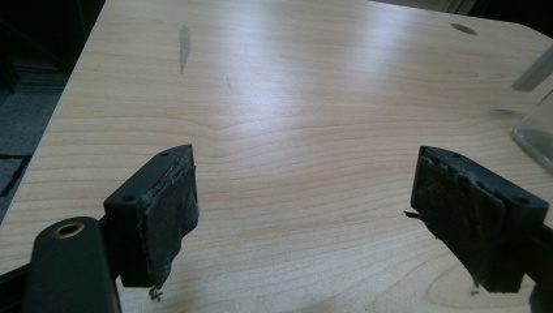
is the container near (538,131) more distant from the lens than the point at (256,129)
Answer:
Yes
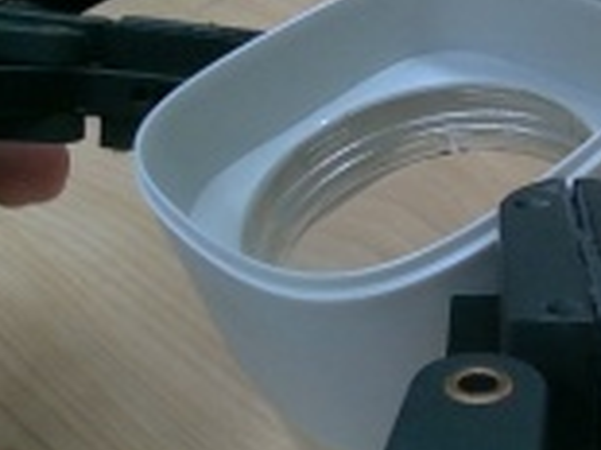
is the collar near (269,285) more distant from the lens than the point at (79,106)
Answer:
No
